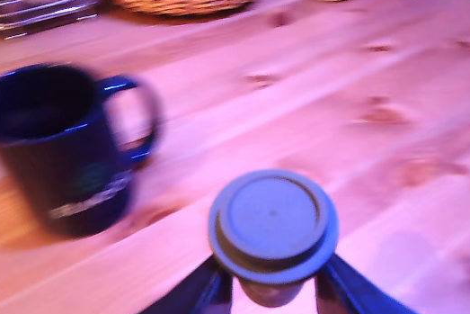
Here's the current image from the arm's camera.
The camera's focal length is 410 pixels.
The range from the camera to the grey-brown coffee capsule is 10 cm.
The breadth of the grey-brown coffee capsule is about 3 cm.
